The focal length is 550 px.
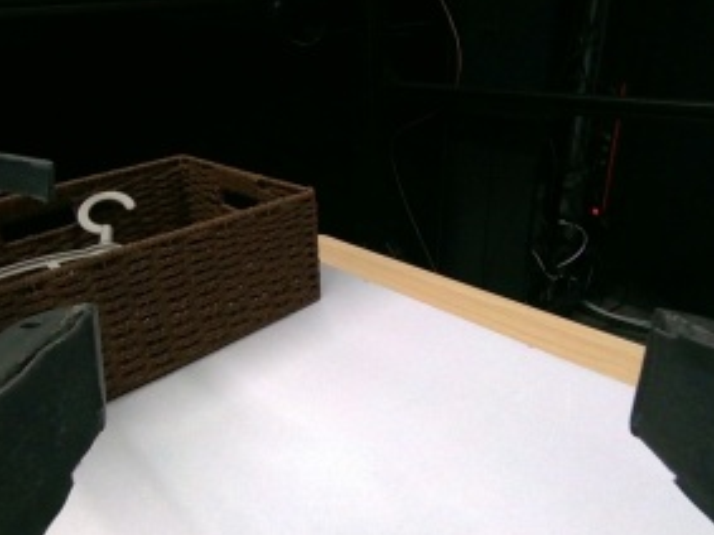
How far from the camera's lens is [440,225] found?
170.1 cm

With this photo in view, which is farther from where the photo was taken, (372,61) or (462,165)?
(462,165)

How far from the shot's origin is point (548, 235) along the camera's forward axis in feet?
5.60

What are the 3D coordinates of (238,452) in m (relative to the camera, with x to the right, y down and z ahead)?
(-0.085, 0.132, 0.383)

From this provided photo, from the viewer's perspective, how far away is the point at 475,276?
1.73 meters

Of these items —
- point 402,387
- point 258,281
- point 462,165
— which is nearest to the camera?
point 402,387

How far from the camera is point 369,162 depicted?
52.82 inches

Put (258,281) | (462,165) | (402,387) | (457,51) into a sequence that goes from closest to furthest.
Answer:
(402,387) < (258,281) < (457,51) < (462,165)

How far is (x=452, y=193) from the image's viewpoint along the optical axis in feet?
5.49

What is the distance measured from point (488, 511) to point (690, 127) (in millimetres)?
1396

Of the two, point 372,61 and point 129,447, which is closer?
point 129,447

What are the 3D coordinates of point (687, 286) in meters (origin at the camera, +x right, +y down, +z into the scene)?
(0.882, 0.052, 1.541)

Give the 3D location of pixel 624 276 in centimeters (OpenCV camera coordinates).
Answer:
(79.1, 2.7, 169.8)

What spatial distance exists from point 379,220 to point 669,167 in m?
0.76

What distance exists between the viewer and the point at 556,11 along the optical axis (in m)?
1.35

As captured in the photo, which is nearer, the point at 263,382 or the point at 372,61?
the point at 263,382

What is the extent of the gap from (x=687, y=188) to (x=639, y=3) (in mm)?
472

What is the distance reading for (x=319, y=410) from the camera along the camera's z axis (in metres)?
0.42

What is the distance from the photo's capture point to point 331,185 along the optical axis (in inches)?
52.77

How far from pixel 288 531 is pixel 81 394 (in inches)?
11.09

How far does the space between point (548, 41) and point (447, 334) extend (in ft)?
3.59

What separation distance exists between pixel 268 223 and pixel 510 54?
3.697 ft

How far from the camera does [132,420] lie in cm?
41.5
